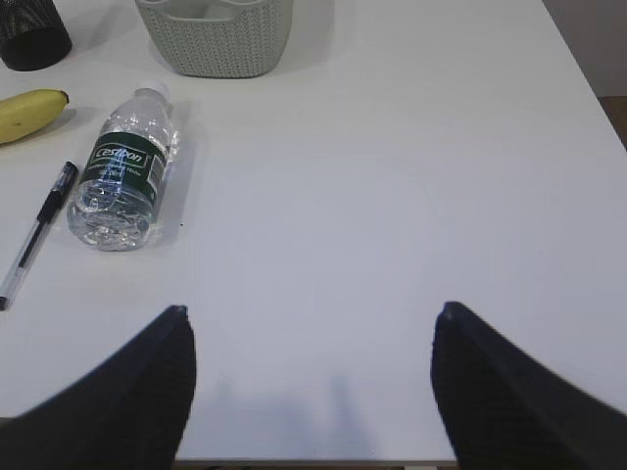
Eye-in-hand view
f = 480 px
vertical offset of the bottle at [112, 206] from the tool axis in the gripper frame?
Down: 70 mm.
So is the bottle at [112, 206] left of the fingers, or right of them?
Left.
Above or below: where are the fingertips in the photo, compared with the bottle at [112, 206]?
Below.
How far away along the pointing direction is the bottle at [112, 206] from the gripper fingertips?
239 mm.
